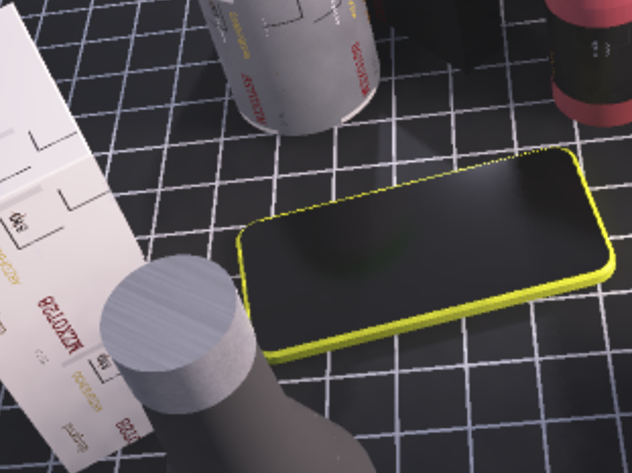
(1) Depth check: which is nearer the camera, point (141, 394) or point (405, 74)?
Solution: point (141, 394)
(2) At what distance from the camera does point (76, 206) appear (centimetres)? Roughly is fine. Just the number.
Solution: 43
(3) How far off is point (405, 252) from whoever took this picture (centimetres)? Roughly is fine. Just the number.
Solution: 55
